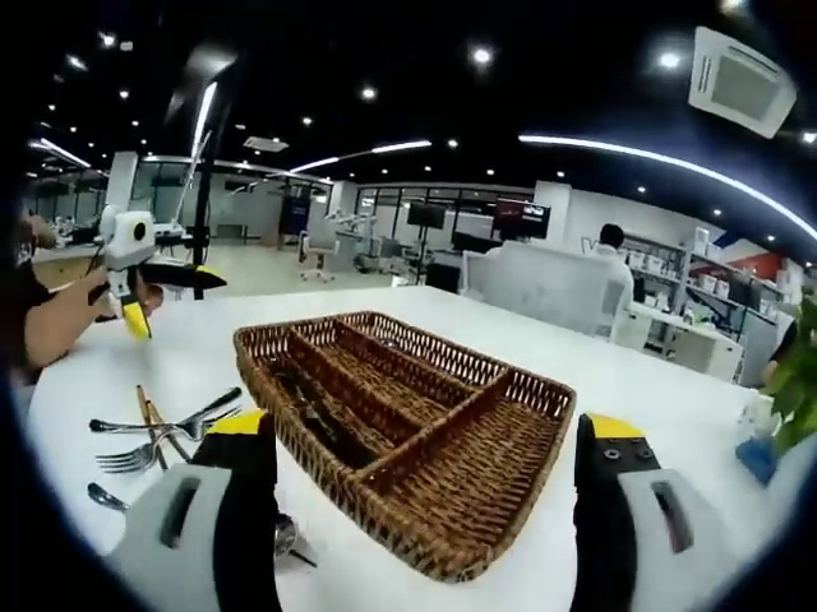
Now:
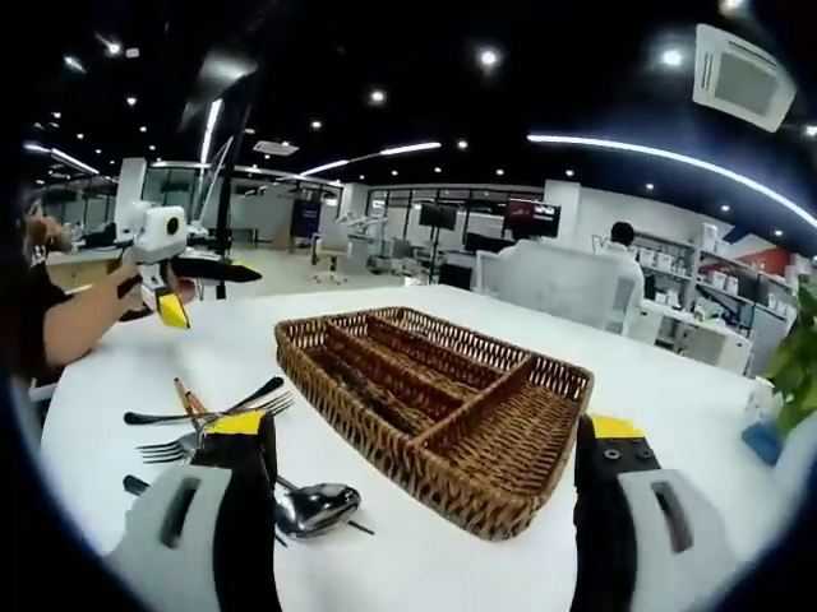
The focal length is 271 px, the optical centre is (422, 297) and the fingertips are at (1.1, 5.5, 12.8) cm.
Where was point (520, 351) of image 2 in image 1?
[496, 364]
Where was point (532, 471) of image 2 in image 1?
[498, 505]
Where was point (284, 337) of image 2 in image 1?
[241, 345]
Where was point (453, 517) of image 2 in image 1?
[402, 555]
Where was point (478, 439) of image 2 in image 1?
[439, 465]
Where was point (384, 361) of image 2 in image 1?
[342, 374]
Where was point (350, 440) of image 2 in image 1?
[299, 461]
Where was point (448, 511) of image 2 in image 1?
[397, 549]
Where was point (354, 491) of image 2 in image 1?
[291, 523]
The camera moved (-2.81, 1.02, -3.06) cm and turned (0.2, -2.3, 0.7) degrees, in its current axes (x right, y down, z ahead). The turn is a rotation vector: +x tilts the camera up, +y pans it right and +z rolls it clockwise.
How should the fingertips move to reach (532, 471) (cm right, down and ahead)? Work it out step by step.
In image 1: (498, 505)
Lens distortion: too large to triangulate
Estimated depth: about 18.6 cm
Right of the camera: about 9.6 cm
Down from the camera: about 15.1 cm
From the fingertips = (right, down, depth) - fingertips = (9.6, 15.1, 18.6) - (1.1, 5.5, 12.8) = (8.5, 9.6, 5.8) cm
Between the fingers? no
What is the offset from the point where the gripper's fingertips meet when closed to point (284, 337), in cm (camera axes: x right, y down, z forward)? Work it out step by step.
In image 1: (241, 345)
Lens distortion: too large to triangulate
Estimated depth: about 28.6 cm
Right of the camera: about -16.3 cm
Down from the camera: about 4.7 cm
From the fingertips = (right, down, depth) - fingertips = (-16.3, 4.7, 28.6) - (1.1, 5.5, 12.8) = (-17.4, -0.8, 15.8) cm
Between the fingers? no
